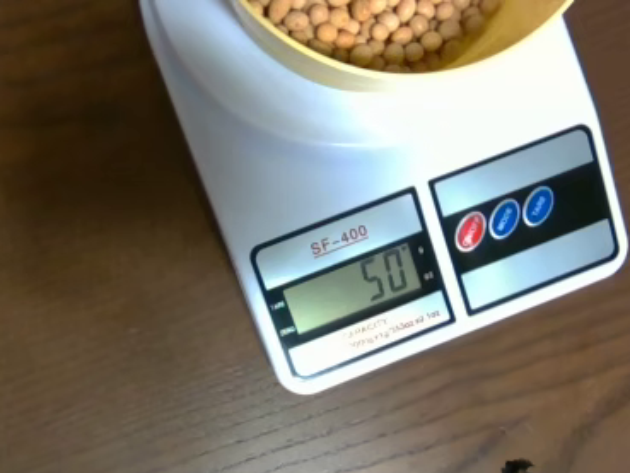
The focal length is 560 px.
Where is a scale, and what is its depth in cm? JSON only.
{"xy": [250, 145], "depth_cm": 20.4}
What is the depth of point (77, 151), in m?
0.22
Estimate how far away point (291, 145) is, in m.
0.20
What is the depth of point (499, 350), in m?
0.23
